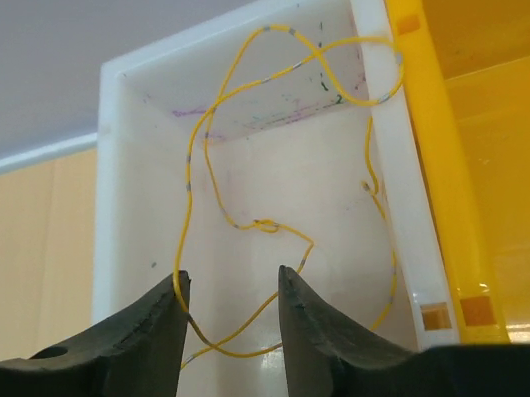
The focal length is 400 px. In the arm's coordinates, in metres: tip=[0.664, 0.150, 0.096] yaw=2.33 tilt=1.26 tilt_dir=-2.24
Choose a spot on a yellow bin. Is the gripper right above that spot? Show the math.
Yellow bin: at (483, 46)
Going straight down, the gripper lands at: (281, 300)
Gap right in the image ≈ 0.106 m
Gap up in the image ≈ 0.098 m
Image right, in the arm's axes = (cos(yaw), sin(yaw)) = (cos(2.33), sin(2.33)) = (-0.688, 0.725)
Image up, in the arm's axes = (-sin(yaw), cos(yaw)) = (-0.725, -0.688)
Move = gap right × image right + gap up × image up = 0.106 × (-0.688, 0.725) + 0.098 × (-0.725, -0.688) = (-0.144, 0.009) m
Goal = tip + move = (0.664, 0.150) + (-0.144, 0.009) = (0.520, 0.159) m
Distance to move = √((-0.144)² + 0.009²) = 0.144 m
Lined up (within 0.02 m)? 0.144 ≥ 0.02, so no
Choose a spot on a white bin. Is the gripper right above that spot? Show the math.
White bin: at (288, 143)
Going straight down, the gripper lands at: (281, 300)
Gap right in the image ≈ 0.011 m
Gap up in the image ≈ 0.084 m
Image right, in the arm's axes = (cos(yaw), sin(yaw)) = (cos(2.33), sin(2.33)) = (-0.688, 0.725)
Image up, in the arm's axes = (-sin(yaw), cos(yaw)) = (-0.725, -0.688)
Move = gap right × image right + gap up × image up = 0.011 × (-0.688, 0.725) + 0.084 × (-0.725, -0.688) = (-0.068, -0.050) m
Goal = tip + move = (0.664, 0.150) + (-0.068, -0.050) = (0.596, 0.100) m
Distance to move = √((-0.068)² + (-0.050)²) = 0.084 m
Lined up (within 0.02 m)? 0.084 ≥ 0.02, so no
